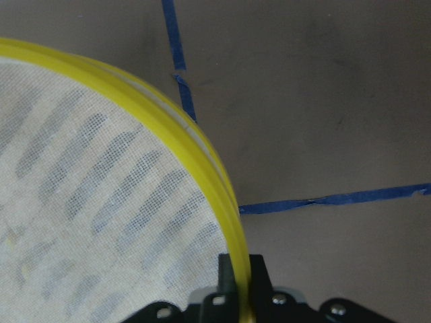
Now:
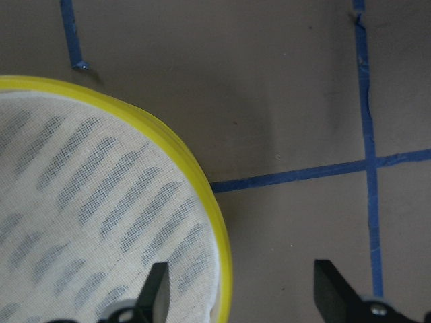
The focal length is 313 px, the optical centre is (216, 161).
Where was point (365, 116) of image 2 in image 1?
hidden
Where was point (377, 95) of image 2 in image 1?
hidden
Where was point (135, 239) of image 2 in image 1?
moved
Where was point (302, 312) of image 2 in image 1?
out of view
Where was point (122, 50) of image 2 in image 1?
out of view
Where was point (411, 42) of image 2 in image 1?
[237, 97]
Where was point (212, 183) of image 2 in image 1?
hidden
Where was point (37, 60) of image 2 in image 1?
out of view
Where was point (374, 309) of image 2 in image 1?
on the gripper
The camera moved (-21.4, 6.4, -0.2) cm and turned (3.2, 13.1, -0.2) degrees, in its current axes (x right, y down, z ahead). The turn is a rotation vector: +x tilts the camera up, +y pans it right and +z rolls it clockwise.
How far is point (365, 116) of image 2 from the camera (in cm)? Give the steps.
Match in image 1: hidden, so can't triangulate
Depth ≈ 28.0 cm
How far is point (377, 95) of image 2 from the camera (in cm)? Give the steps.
Match in image 1: hidden, so can't triangulate
Depth ≈ 27.8 cm
